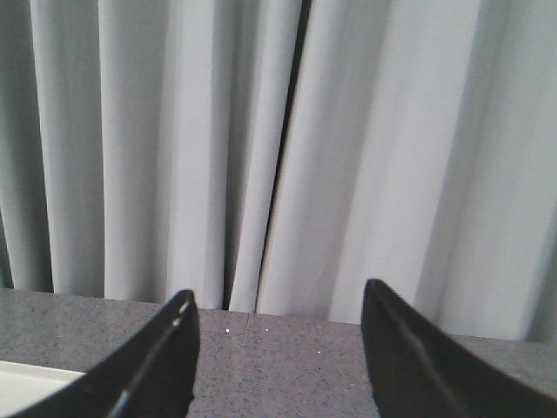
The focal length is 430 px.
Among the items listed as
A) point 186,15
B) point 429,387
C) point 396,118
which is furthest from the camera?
point 396,118

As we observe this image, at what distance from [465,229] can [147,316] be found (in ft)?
1.628

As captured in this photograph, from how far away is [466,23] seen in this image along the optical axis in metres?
0.532

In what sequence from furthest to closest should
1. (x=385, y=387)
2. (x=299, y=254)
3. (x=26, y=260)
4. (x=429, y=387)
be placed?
(x=26, y=260) → (x=299, y=254) → (x=385, y=387) → (x=429, y=387)

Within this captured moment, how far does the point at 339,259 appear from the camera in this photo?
2.256 ft

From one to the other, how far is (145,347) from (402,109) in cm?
56.8

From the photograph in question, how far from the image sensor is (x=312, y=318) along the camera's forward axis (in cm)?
70.4

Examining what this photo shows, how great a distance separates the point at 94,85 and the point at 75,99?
36 mm

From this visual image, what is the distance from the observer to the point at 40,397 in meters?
0.473

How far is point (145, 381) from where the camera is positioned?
72 mm

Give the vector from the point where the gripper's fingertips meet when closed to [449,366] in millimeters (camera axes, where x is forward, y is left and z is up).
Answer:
(-44, -26, 4)

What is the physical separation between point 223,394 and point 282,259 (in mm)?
205

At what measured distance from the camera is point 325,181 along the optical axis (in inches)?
24.46

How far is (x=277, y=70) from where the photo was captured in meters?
0.556

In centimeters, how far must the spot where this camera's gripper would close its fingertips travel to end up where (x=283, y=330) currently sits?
53.8

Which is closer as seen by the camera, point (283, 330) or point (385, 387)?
point (385, 387)

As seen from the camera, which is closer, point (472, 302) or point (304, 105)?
point (304, 105)

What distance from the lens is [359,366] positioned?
0.567 m

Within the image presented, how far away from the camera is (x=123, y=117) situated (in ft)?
1.961

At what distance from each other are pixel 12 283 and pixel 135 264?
208 mm

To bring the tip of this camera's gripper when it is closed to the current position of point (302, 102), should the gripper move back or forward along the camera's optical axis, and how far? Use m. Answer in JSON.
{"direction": "forward", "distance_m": 0.455}

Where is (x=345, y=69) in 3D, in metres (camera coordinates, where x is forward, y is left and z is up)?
(0.578, -0.094, 0.174)

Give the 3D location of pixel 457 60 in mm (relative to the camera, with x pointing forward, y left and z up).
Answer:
(546, -229, 175)

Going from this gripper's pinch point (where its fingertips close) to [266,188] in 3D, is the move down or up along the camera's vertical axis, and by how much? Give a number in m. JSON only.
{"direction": "up", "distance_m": 0.047}

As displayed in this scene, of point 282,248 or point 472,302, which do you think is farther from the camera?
point 472,302

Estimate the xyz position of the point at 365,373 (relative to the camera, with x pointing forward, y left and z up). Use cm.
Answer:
(55.7, -11.5, -22.5)

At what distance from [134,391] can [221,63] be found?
1.770ft
